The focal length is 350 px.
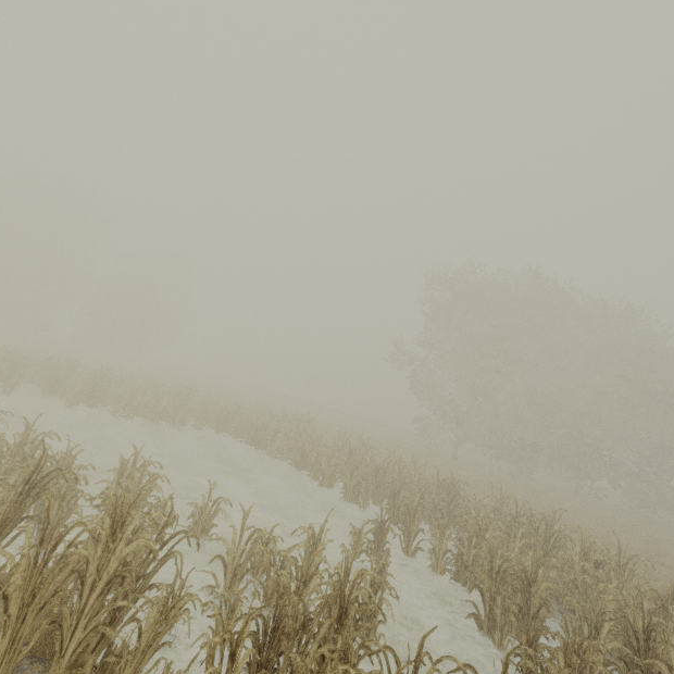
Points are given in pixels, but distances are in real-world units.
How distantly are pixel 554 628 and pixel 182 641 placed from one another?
314 inches

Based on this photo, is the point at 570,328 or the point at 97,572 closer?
the point at 97,572

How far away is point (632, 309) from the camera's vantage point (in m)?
27.6

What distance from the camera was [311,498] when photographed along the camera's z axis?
13.5 m

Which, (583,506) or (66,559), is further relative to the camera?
(583,506)

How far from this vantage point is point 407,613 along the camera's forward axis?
753 centimetres

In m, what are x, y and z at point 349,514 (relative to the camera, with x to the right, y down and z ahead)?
(0.45, 6.42, 12.55)

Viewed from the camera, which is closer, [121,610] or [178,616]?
[178,616]

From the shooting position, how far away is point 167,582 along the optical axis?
6734 millimetres

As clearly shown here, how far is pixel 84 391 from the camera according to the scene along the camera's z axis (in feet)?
54.7

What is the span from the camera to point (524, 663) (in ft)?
18.0

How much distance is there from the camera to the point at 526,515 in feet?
34.6

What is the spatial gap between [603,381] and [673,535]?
10622 millimetres

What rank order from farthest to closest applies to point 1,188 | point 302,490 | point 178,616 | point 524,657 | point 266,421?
point 1,188 > point 266,421 > point 302,490 > point 524,657 > point 178,616

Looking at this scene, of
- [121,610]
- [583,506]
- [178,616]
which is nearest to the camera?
[178,616]

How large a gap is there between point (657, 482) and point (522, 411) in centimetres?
972

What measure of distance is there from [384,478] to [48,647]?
11250 millimetres

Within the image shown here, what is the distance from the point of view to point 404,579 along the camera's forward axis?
8895 millimetres

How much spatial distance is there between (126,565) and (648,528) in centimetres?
2883

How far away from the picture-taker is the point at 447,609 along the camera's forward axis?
26.1 ft
